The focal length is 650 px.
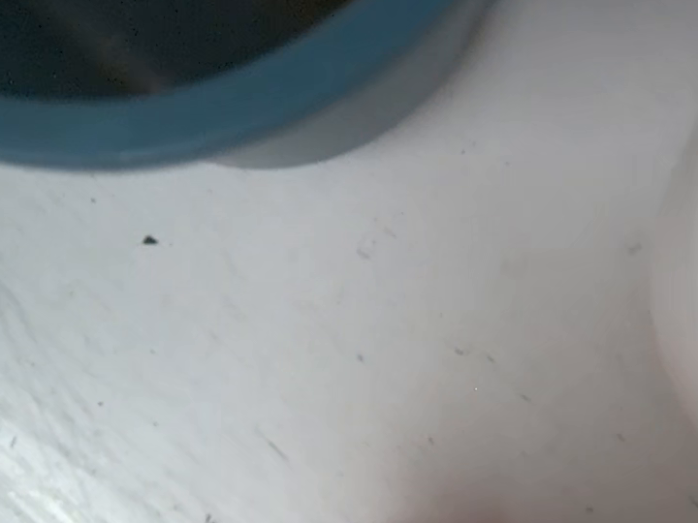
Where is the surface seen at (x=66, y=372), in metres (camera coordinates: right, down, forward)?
(-0.054, 0.021, 0.136)

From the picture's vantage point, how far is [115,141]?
0.069 meters

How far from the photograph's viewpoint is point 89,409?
0.444ft

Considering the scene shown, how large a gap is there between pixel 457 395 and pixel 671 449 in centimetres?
4.3

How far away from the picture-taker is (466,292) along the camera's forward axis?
0.124m

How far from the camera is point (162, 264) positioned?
0.440 feet

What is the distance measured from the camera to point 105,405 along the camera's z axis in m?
0.135

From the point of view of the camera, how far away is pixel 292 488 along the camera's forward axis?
12.8 centimetres

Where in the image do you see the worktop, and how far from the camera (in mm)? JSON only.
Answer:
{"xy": [11, 405], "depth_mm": 138}

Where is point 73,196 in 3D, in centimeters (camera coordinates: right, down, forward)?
(-5.2, -1.1, 13.8)

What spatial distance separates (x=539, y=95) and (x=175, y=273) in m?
0.077

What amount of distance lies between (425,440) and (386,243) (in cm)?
3.6

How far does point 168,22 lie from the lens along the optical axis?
0.434 feet

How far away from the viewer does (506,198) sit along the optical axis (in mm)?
123

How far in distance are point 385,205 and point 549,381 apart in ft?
0.146
